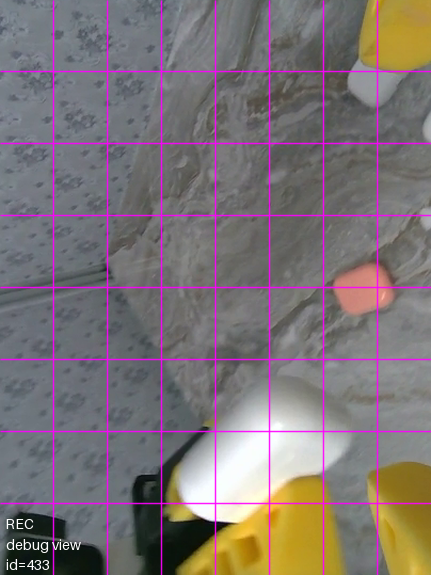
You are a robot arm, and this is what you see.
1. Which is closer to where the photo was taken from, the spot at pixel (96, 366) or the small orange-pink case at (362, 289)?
The small orange-pink case at (362, 289).
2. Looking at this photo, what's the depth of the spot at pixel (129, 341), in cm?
86.1 cm.
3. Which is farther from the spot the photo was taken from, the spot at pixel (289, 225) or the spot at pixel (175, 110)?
The spot at pixel (175, 110).
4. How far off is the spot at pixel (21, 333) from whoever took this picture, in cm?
78.5 cm.
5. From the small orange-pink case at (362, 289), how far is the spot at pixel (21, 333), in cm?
63.9 cm.
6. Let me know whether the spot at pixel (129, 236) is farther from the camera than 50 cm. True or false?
True.
